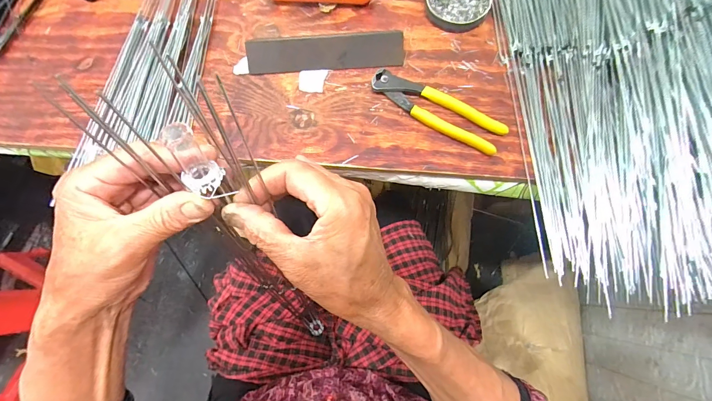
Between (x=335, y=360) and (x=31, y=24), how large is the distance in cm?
63.3

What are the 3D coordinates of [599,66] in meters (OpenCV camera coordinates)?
(0.276, -0.152, 0.372)

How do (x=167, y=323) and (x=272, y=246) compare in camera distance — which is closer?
(x=272, y=246)

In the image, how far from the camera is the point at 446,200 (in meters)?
1.05

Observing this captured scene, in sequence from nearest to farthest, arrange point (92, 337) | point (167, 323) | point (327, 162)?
point (92, 337) → point (327, 162) → point (167, 323)

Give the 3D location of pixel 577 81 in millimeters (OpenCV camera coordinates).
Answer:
(256, -137, 379)

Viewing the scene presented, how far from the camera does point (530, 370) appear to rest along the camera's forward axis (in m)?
0.71

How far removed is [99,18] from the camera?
45.6 cm

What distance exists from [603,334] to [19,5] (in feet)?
4.46

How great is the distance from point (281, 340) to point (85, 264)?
33.7cm

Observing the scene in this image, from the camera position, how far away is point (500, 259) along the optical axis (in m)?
1.03

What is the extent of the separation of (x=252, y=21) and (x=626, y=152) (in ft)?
1.58

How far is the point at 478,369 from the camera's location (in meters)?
0.25

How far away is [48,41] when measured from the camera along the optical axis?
1.476ft

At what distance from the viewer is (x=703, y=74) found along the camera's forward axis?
1.127 ft

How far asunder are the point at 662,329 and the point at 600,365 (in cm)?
25.0

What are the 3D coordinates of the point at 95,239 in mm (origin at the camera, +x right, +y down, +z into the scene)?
(-153, 23, 192)

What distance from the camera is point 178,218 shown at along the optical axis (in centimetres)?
20.2

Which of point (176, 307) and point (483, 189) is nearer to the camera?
point (483, 189)

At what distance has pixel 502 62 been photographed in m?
0.41

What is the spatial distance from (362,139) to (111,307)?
0.926 feet

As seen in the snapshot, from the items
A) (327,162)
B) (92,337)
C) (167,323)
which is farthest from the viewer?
(167,323)
